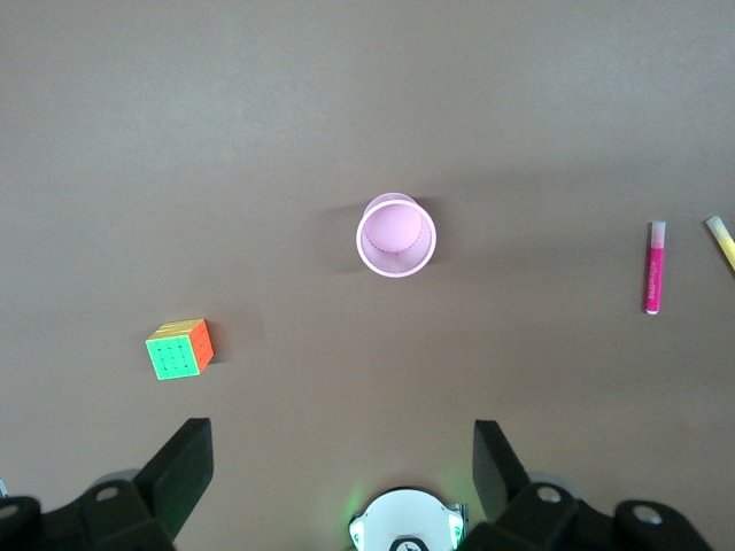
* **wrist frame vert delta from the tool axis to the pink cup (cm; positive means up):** 8.8
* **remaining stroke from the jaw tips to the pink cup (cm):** 43.5
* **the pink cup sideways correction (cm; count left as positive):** -4.4
